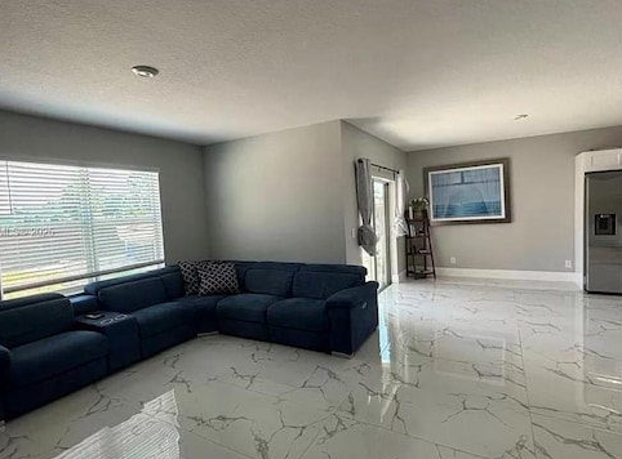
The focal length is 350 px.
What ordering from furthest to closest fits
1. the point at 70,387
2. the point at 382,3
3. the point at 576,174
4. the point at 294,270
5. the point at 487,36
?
the point at 576,174
the point at 294,270
the point at 70,387
the point at 487,36
the point at 382,3

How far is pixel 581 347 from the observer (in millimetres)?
3323

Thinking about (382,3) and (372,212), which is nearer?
(382,3)

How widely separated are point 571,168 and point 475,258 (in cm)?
212

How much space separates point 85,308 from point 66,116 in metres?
2.01

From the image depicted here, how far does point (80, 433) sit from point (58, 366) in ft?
2.21

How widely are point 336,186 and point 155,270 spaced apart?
2590 mm

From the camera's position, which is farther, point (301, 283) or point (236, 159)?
point (236, 159)

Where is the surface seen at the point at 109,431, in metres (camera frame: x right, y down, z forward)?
(-1.38, 1.38, 2.34)

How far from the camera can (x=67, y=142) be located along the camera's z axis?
3779 mm

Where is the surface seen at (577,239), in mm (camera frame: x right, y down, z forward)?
(4327, 160, 5699)

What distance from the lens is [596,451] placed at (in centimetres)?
194

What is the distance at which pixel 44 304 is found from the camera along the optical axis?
321 cm

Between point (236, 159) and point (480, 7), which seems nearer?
point (480, 7)

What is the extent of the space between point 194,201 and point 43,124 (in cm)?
209

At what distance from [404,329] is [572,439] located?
203cm

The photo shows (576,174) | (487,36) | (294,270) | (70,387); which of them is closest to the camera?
(487,36)

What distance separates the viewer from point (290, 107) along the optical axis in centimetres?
367

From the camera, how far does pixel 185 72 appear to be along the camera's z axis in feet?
8.76

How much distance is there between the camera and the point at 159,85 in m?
2.90

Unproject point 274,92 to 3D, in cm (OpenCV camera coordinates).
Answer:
(-34, -125, 318)

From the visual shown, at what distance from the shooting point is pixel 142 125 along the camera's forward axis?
409 cm

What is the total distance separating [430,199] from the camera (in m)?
6.88
